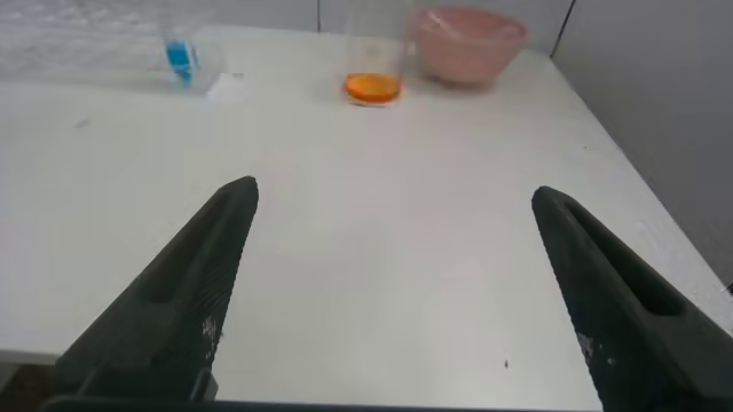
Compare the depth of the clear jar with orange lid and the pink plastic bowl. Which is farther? the clear jar with orange lid
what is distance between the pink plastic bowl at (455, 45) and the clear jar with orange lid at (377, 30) about 23.3 centimetres
